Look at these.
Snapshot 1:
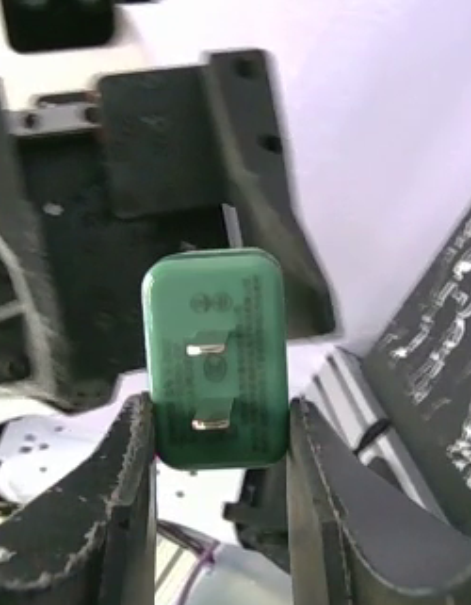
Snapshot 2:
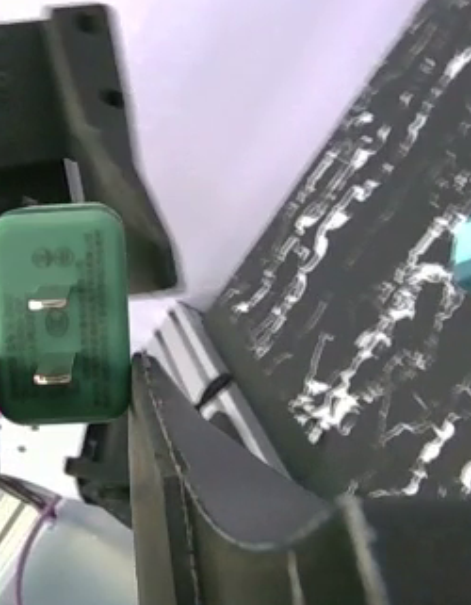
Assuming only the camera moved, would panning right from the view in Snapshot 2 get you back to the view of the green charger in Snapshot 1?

No.

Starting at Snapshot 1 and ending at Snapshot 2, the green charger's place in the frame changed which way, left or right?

Left.

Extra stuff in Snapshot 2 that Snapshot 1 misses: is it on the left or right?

Right.

